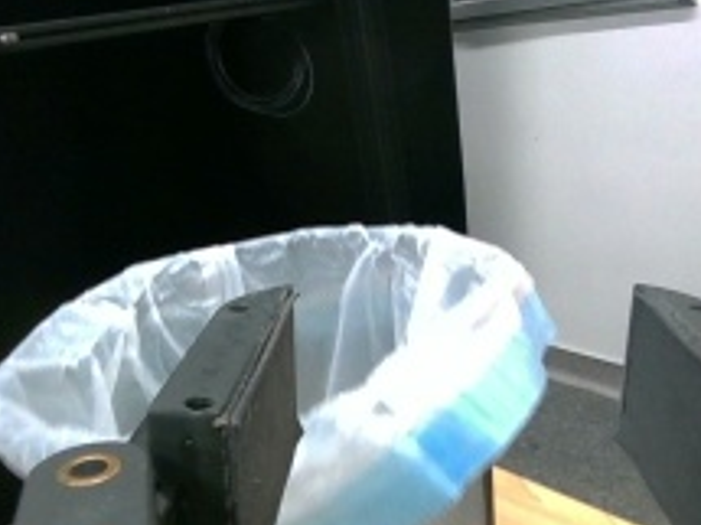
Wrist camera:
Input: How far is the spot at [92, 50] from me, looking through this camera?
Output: roughly 1295 mm
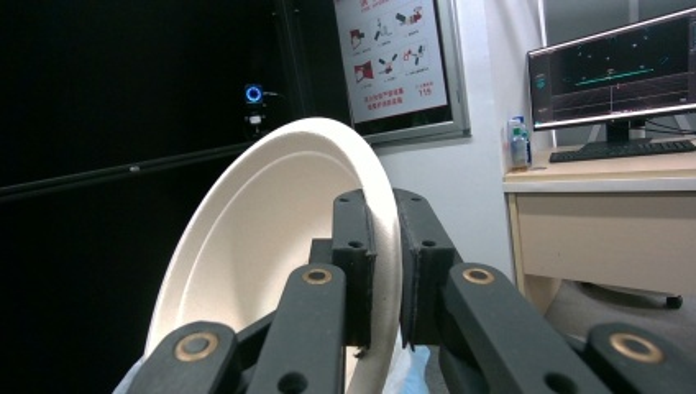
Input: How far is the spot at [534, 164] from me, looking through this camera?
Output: roughly 1446 mm
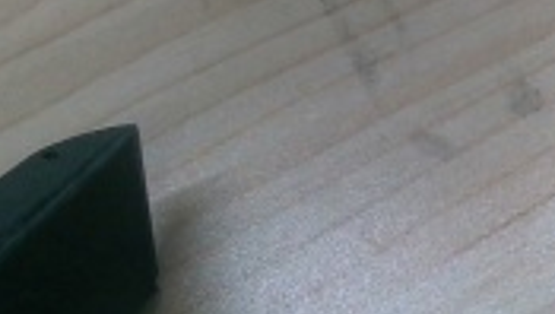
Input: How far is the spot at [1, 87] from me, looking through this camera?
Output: roughly 111 mm
